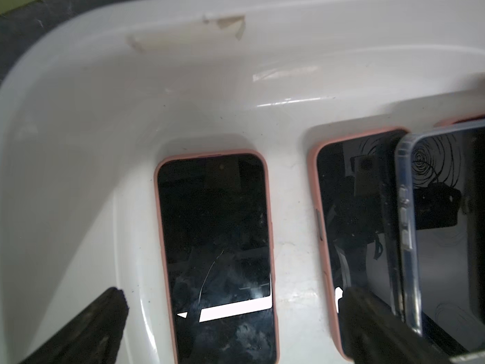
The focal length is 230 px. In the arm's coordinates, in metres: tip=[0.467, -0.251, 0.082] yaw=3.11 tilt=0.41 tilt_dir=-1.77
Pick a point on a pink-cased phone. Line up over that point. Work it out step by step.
Pink-cased phone: pixel (215, 253)
Spot straight below the gripper: (226, 239)
Gap right in the image ~ -0.008 m
Gap up in the image ~ -0.009 m
Image right, in the arm's axes = (cos(yaw), sin(yaw)) = (cos(3.11), sin(3.11)) = (-1.000, 0.032)
Image up, in the arm's axes = (-sin(yaw), cos(yaw)) = (-0.032, -1.000)
Move = gap right * image right + gap up * image up = -0.008 * (-1.000, 0.032) + (-0.009) * (-0.032, -1.000) = (0.008, 0.009) m
Goal = tip + move = (0.467, -0.251) + (0.008, 0.009) = (0.475, -0.242) m
Length of the move = sqrt(0.008**2 + 0.009**2) = 0.012 m
Lined up before the move (within 0.02 m)? 0.012 < 0.02, so yes
